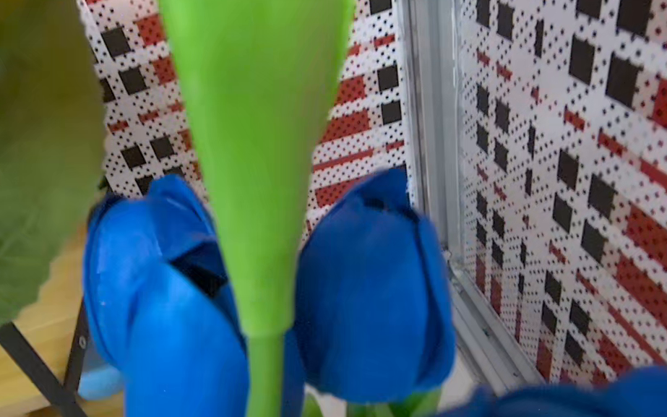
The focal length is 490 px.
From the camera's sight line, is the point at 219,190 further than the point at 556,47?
No

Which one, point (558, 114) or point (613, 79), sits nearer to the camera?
point (613, 79)

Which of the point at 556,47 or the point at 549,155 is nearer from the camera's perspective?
the point at 556,47

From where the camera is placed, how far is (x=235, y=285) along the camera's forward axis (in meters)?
0.063

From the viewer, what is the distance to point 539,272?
42.3 centimetres

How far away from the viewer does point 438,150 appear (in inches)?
19.66

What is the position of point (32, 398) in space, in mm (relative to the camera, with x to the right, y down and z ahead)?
(-171, 100, 244)

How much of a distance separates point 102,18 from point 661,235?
40.8 cm

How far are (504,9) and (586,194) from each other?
12.9 centimetres

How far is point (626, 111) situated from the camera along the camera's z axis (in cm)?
28.3

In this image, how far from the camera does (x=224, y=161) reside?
0.184ft

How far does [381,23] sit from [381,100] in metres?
0.068

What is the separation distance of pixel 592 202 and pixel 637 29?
10.4cm

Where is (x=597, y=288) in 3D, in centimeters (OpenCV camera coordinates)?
(16.9, 5.1, 35.0)

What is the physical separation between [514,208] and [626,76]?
16.8 centimetres

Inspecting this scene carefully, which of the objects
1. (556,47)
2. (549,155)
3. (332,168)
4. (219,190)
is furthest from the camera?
(332,168)

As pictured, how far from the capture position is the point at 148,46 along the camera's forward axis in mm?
409

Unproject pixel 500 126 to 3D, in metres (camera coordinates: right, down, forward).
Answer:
(0.127, -0.059, 0.419)

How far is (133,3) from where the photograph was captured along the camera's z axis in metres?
0.388

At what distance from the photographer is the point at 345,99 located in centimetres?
48.3

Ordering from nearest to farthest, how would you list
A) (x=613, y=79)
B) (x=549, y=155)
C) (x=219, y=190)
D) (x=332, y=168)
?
(x=219, y=190) → (x=613, y=79) → (x=549, y=155) → (x=332, y=168)

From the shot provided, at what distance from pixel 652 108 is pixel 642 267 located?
0.087 metres

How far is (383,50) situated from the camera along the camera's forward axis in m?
0.466
